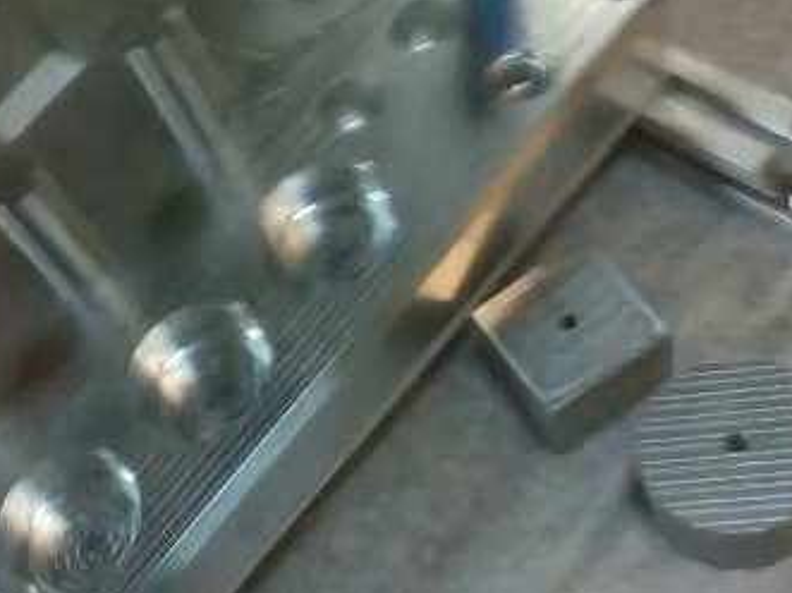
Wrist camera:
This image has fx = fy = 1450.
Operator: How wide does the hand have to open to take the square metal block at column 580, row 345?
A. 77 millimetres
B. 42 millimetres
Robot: B. 42 millimetres
